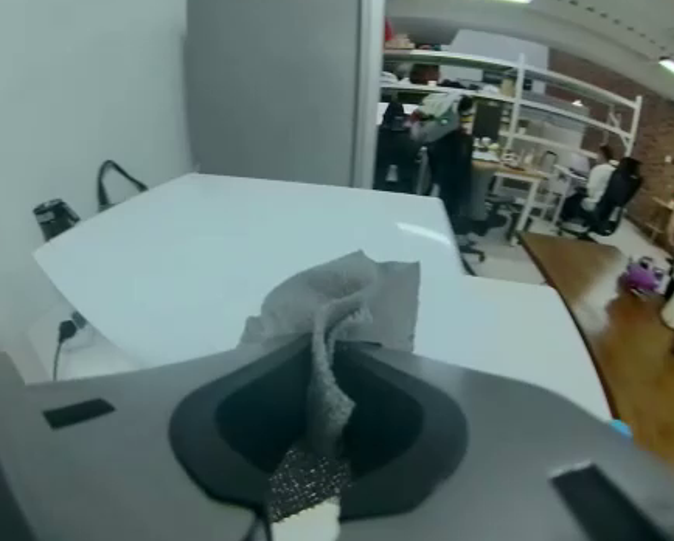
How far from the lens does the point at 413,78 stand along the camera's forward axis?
6.902 ft

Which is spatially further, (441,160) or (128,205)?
(441,160)

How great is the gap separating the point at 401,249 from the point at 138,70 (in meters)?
0.846

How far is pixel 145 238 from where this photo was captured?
219 mm

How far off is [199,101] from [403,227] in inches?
27.85

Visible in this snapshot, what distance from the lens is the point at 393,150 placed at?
212.9 cm

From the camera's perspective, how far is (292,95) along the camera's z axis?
495 millimetres

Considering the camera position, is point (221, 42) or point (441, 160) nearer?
point (221, 42)

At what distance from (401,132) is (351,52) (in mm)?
1895

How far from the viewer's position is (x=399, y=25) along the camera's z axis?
168.0 cm

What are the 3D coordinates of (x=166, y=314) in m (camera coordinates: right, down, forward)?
(-0.127, 0.038, 0.155)

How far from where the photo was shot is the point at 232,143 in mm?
598

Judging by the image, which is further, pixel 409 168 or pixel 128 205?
pixel 409 168

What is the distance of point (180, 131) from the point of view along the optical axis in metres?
0.617

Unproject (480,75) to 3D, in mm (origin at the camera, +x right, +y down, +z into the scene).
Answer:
(1837, -2287, 2008)

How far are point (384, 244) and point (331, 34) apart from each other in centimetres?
55.0

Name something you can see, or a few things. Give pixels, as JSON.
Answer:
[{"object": "grey cloth", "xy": [348, 297]}]

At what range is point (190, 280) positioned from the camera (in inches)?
7.23
